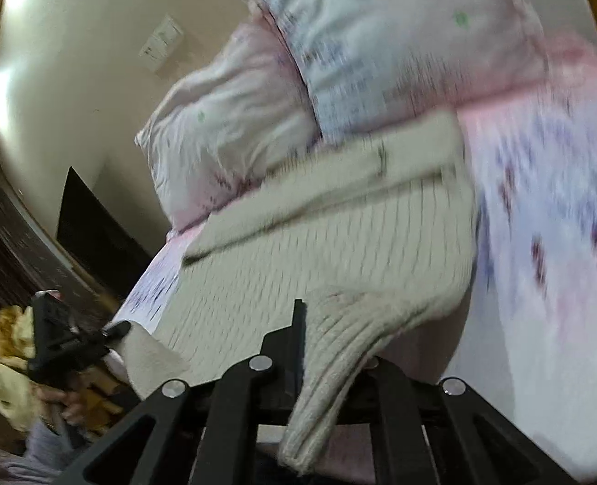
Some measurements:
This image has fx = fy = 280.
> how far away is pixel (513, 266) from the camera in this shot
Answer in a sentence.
The camera is 15.3 centimetres from pixel (513, 266).
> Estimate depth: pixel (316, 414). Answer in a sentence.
I'd estimate 6.7 centimetres.
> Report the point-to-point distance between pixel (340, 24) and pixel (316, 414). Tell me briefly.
Around 47.9 centimetres.
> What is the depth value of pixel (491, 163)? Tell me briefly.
23.1 centimetres.
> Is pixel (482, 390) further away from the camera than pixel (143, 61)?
No
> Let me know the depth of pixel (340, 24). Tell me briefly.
34.2 centimetres or so.
